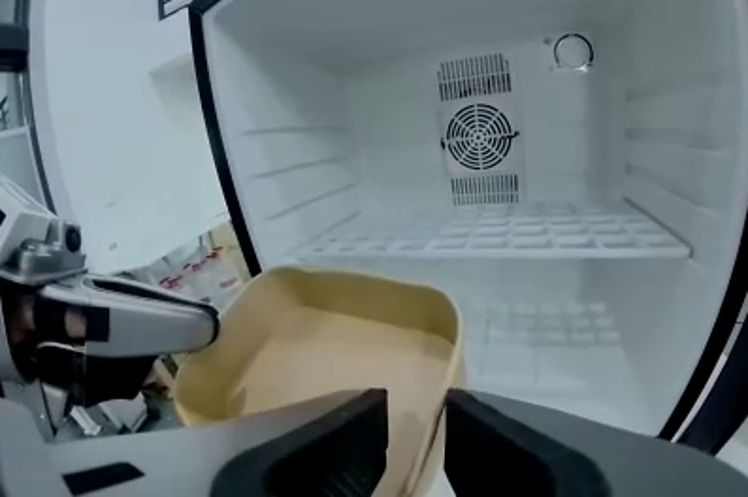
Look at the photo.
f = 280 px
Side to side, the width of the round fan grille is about 3.2 inches.
